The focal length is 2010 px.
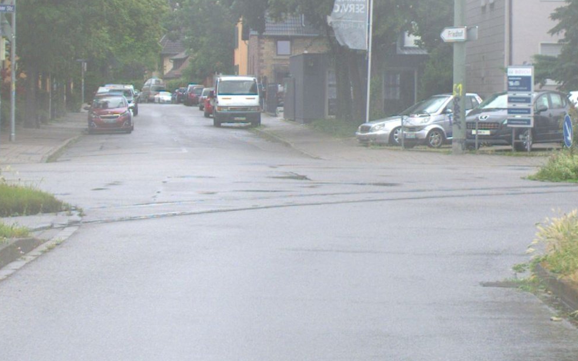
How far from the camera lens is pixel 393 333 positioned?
1322 centimetres

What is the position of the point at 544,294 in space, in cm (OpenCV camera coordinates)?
(208, 92, 1647)

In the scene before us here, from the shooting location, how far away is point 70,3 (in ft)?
244

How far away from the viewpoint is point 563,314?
1513cm

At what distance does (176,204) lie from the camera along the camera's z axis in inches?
1057

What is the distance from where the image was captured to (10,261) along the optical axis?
54.8 ft

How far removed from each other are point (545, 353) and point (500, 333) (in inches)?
42.1

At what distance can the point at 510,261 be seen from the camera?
19770mm

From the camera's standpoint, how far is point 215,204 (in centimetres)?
2697

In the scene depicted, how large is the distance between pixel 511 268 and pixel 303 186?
13107 mm

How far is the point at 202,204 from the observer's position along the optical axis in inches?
1060

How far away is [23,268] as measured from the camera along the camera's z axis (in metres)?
17.1

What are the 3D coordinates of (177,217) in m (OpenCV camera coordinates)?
(-1.35, 0.44, 24.33)

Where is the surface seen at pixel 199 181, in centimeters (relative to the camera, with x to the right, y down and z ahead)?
(-148, 1, 3349)
